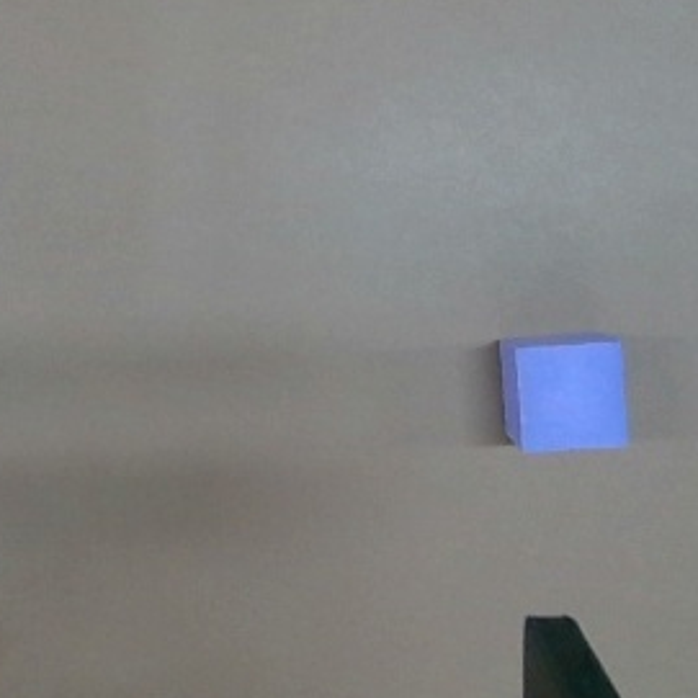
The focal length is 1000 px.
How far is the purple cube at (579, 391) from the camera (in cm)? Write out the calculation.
Actual span ≈ 6.5 cm
Opposite edges: (506, 397), (624, 388)
Span in pixels = √((624 − 506)² + (397 − 388)²) = 118 px
Depth = focal length × actual span / span in pixels = 1000 × 6.5 / 118 = 55.1 cm
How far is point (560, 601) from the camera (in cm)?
62.0
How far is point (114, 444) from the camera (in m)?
0.63
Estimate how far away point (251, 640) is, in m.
0.63
